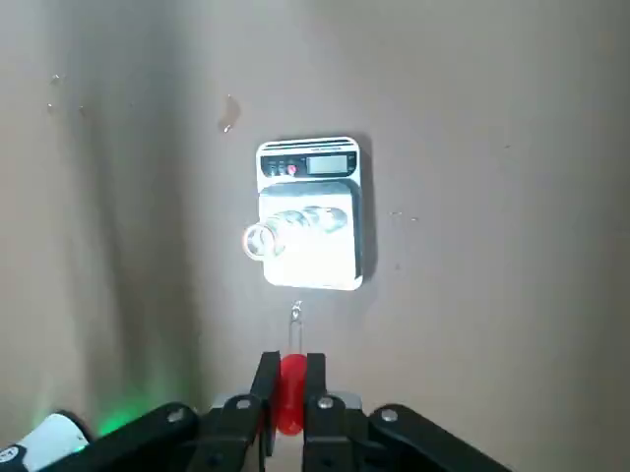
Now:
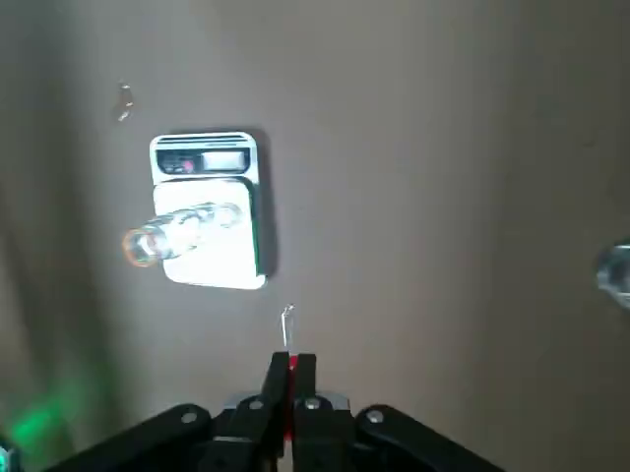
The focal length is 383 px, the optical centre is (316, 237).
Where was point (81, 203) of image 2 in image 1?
[184, 207]
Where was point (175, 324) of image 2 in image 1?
[266, 326]
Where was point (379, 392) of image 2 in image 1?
[477, 402]
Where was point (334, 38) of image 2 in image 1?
[441, 46]
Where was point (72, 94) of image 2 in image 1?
[184, 108]
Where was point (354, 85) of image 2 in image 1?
[461, 89]
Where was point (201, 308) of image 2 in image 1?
[293, 310]
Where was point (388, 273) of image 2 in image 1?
[491, 277]
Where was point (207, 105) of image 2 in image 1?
[311, 114]
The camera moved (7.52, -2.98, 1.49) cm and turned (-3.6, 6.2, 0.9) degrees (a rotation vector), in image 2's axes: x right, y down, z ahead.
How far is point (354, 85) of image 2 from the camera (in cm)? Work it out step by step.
In image 1: (461, 89)
Lens distortion: small
Corrected for the turn = (461, 89) rotated by (3.6, -6.2, -0.9) degrees = (416, 64)
Parallax in x = 416 - 354 = 62 px
Pixels from centre = 416 - 316 = 100 px
Depth = (focal length · move right - pixels from centre · move ahead) / parallax = (383 · 7.52 - 100 · 1.49) / 62 = (2880.16 - 149) / 62 = 2731.16 / 62 = 44.1 cm
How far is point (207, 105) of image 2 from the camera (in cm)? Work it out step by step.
In image 1: (311, 114)
Lens distortion: small
Corrected for the turn = (311, 114) rotated by (3.6, -6.2, -0.9) degrees = (267, 86)
Parallax in x = 267 - 207 = 60 px
Pixels from centre = 267 - 316 = -49 px
Depth = (focal length · move right - pixels from centre · move ahead) / parallax = (383 · 7.52 - (-49) · 1.49) / 60 = (2880.16 - (-73.01)) / 60 = 2953.17 / 60 = 49.2 cm
